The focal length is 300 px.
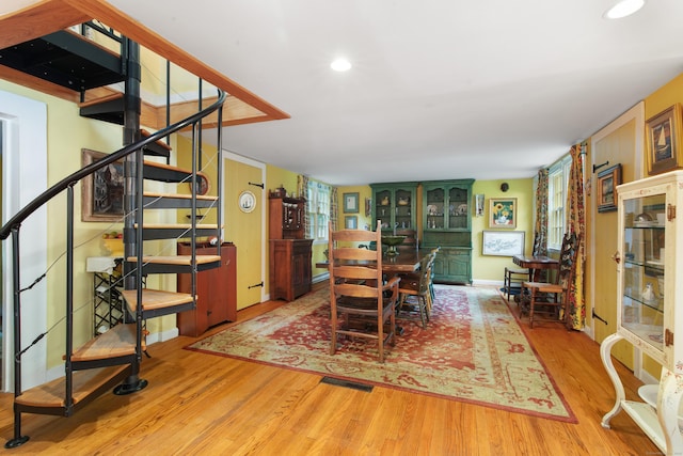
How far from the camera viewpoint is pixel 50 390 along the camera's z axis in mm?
1808

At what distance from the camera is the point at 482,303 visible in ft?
15.8

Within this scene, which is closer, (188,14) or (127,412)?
(188,14)

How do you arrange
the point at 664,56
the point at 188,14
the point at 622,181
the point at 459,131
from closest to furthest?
the point at 188,14 → the point at 664,56 → the point at 622,181 → the point at 459,131

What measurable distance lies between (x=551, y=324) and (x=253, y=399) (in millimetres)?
3654

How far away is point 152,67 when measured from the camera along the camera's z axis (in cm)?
306

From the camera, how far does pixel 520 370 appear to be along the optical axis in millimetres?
2551

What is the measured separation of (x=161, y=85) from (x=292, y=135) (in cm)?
142

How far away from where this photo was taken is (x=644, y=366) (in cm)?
238

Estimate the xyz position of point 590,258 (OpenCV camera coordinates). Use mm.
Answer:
(2787, 346, 3383)

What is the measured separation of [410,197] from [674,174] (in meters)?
5.68

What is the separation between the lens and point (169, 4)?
1.44 metres

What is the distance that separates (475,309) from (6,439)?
4.78 metres

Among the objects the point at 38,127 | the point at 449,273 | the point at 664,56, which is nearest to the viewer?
the point at 664,56

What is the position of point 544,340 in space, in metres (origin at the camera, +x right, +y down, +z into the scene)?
(2.18, 1.20, 3.24)

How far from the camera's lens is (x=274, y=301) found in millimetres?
5031

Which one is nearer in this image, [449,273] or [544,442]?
[544,442]

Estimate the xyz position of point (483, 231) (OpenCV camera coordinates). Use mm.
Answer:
(3115, 70, 6613)

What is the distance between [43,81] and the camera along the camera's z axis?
2207 millimetres

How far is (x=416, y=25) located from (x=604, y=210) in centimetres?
283

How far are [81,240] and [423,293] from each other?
3.34 metres

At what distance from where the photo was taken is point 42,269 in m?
2.27

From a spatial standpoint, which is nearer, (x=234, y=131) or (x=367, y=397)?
(x=367, y=397)
